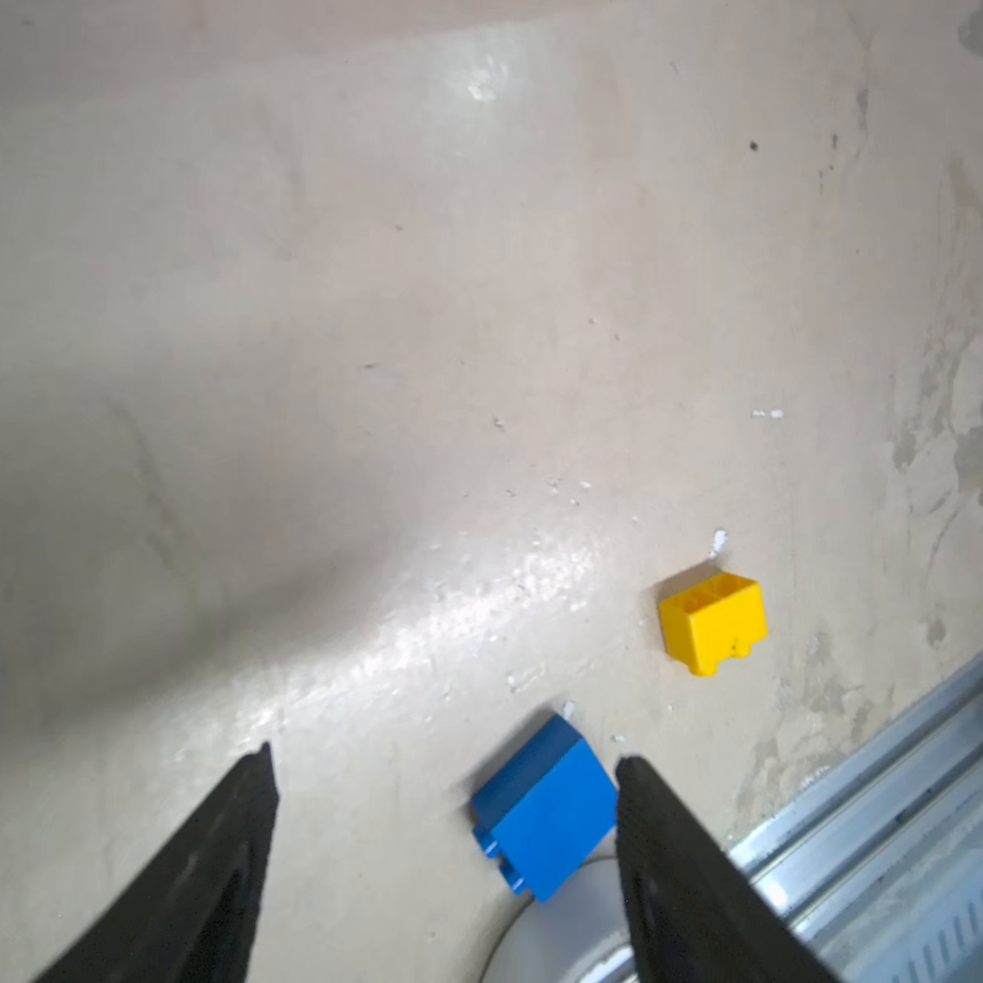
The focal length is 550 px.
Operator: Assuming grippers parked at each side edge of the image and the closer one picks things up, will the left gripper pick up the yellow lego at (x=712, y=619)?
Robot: No
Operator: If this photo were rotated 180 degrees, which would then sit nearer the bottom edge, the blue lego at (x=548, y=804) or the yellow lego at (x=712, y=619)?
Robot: The yellow lego
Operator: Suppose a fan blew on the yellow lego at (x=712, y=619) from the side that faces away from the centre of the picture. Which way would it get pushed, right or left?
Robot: Left
